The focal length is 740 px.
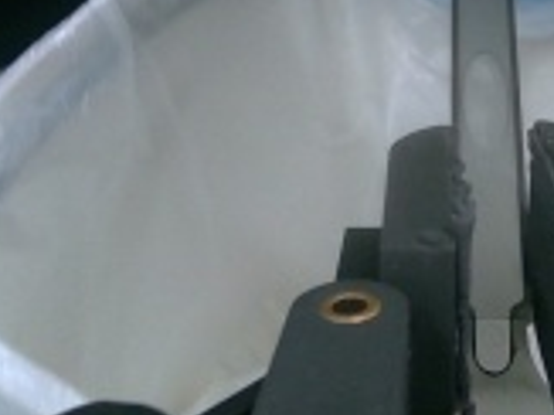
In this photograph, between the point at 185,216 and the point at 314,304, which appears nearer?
the point at 314,304

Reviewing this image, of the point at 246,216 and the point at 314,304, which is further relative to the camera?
the point at 246,216

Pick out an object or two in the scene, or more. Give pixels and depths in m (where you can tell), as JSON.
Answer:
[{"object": "slim grey utensil handle", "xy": [484, 100]}, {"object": "white liner bag", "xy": [195, 151], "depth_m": 0.276}]

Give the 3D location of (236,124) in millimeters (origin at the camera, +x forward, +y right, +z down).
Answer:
(282, -14, -31)

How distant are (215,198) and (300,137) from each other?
0.041m

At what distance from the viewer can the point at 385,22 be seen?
257mm

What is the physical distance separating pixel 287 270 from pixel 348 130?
0.267ft

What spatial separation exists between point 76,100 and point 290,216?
0.143m

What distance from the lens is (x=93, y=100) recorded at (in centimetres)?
21.0

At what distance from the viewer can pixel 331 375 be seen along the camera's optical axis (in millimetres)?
61

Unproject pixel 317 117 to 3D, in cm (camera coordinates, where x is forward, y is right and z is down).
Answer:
(29.5, 1.7, -3.6)

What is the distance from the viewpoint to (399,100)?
0.911ft

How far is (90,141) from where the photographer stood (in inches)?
8.43

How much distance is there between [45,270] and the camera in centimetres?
21.5

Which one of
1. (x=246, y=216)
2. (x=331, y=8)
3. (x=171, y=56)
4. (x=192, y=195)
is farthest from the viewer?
(x=246, y=216)

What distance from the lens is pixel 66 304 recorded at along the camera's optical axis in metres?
0.235

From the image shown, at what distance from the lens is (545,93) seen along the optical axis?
251mm

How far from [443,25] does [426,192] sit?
0.174 metres
